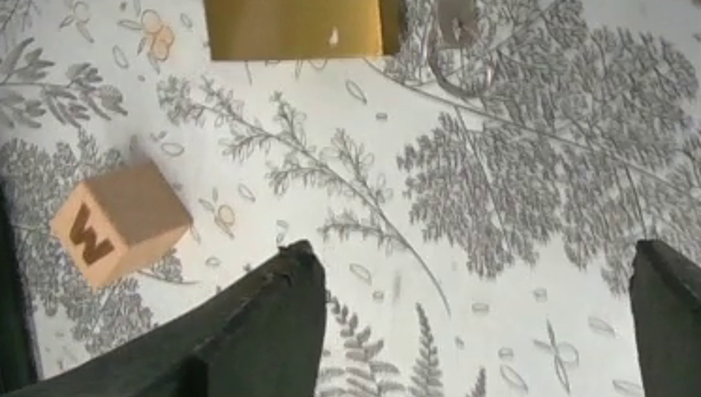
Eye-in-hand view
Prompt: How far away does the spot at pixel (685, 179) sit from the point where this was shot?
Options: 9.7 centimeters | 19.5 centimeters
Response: 19.5 centimeters

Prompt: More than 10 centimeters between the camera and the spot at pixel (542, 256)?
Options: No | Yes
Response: Yes

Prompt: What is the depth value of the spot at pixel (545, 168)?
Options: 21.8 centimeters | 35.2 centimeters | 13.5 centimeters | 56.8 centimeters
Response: 21.8 centimeters

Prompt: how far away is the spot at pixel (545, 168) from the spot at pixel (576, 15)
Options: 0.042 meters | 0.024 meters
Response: 0.042 meters

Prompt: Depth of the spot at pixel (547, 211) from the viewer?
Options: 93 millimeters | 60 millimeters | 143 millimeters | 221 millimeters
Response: 221 millimeters

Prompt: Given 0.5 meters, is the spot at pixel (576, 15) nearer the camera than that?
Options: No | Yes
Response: Yes

